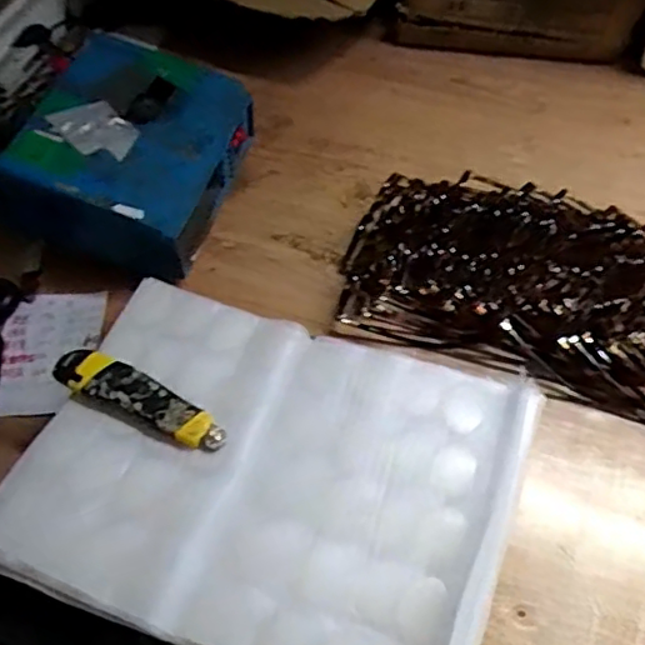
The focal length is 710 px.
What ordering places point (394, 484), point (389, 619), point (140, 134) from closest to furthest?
point (389, 619) → point (394, 484) → point (140, 134)

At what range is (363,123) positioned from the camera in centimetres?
89.7

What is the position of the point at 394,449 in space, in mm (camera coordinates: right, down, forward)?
(58, 102, 575)

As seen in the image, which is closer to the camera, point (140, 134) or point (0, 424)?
point (0, 424)

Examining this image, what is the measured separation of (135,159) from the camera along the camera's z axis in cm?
70.5

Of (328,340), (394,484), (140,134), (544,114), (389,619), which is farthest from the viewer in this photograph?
(544,114)

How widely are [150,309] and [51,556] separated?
235 mm

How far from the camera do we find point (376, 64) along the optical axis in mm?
948

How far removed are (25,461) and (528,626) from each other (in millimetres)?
416

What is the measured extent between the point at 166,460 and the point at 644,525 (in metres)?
0.397

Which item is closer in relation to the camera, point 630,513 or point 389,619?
point 389,619

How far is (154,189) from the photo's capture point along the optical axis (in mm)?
702

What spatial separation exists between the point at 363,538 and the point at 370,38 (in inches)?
28.20

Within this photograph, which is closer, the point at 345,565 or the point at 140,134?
the point at 345,565

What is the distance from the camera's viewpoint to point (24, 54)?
3.032ft

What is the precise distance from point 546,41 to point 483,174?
0.766 ft

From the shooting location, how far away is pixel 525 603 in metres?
0.561

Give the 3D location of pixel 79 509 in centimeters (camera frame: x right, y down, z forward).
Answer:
(-18.7, 14.4, 54.5)

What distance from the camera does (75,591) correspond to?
20.40 inches

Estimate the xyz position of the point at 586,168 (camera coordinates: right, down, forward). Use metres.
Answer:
(0.313, -0.183, 0.854)

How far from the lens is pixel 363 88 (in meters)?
0.922

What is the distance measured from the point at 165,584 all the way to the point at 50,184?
1.268ft

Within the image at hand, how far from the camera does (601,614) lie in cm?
55.5
